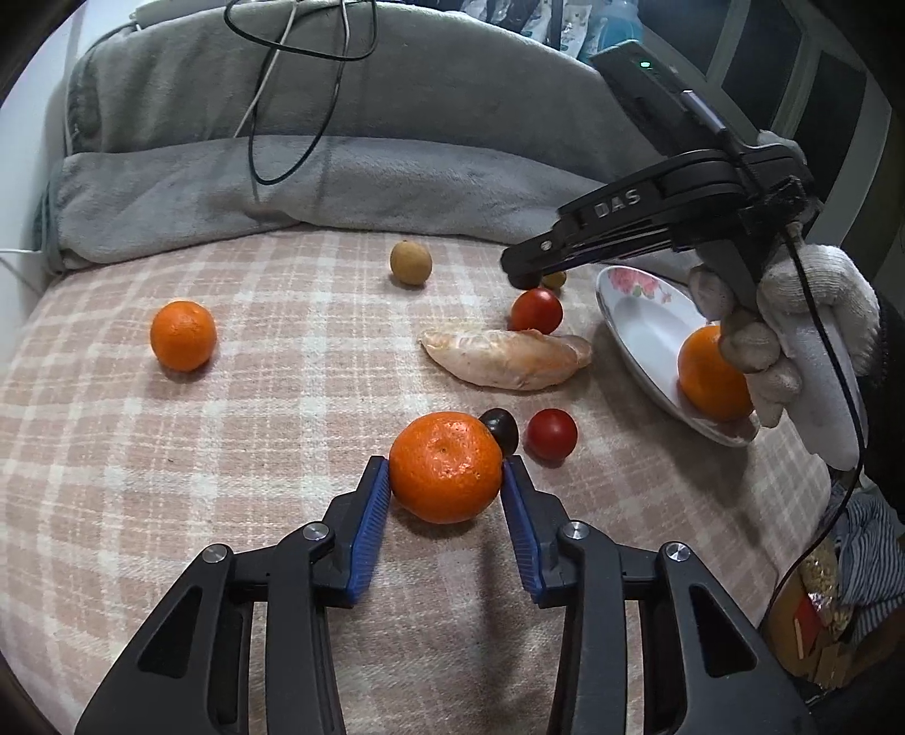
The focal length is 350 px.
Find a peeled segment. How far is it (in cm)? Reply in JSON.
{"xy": [495, 358], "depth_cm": 16.6}
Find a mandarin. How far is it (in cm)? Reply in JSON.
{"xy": [444, 458], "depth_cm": 11.1}
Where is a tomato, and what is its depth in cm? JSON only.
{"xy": [535, 310], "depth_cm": 20.3}
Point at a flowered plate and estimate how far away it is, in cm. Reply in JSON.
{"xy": [649, 317], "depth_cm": 26.5}
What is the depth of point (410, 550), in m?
0.120
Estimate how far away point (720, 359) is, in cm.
17.7
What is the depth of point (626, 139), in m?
0.273
